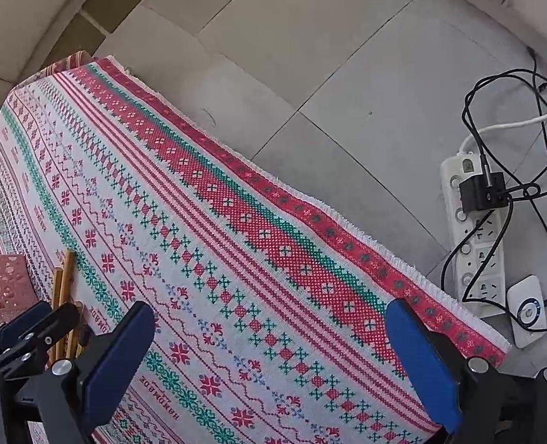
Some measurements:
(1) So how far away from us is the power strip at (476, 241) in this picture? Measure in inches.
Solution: 12.1 inches
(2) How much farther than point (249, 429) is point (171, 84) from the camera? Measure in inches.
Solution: 14.4 inches
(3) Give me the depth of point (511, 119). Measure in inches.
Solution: 12.1 inches
